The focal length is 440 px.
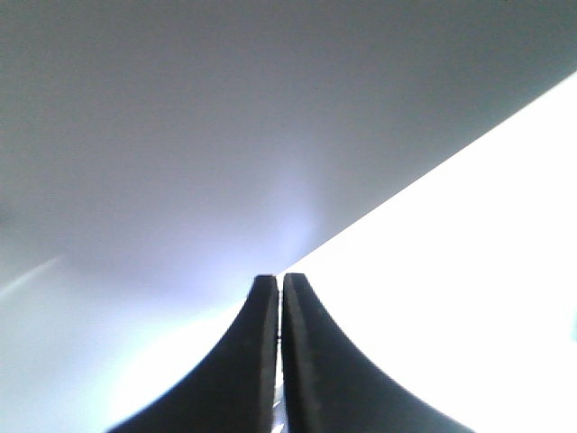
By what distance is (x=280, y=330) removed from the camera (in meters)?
0.107

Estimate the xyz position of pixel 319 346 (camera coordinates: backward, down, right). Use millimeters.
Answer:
(-82, 27, 8)

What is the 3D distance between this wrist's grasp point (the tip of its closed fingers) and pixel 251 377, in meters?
0.049

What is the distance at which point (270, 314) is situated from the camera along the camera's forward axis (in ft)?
0.318

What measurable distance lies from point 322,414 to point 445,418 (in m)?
0.017

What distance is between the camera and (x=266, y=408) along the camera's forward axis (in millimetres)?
62

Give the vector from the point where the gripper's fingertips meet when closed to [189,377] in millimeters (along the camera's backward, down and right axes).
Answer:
(49, -2, -14)

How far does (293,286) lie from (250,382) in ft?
0.142

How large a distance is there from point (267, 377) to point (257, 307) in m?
0.029

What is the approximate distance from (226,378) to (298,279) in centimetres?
4.4

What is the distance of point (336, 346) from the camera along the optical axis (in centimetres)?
8.3

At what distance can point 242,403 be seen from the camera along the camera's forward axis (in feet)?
0.208

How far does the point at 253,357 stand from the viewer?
0.079 m

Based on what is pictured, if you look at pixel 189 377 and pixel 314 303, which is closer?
pixel 189 377

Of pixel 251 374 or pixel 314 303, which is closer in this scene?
pixel 251 374

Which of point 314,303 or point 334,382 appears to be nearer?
point 334,382

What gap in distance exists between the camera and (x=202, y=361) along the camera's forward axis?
0.076 meters

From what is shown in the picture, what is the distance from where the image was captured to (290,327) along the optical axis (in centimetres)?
9.4

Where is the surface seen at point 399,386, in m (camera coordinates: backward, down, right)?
(-0.071, 0.029, 0.019)

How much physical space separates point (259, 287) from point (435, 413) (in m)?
0.056

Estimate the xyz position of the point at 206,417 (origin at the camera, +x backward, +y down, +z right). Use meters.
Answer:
(-0.059, 0.029, -0.009)

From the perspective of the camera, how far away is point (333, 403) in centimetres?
6.4
